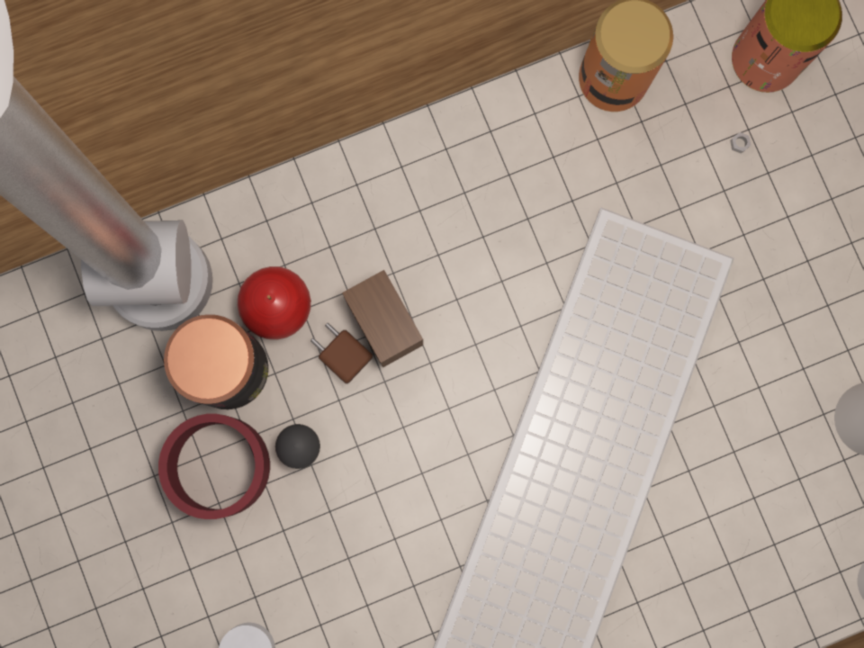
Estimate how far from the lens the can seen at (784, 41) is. 1.050 meters
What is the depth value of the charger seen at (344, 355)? 1.118 meters
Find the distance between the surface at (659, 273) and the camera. 1.131 meters
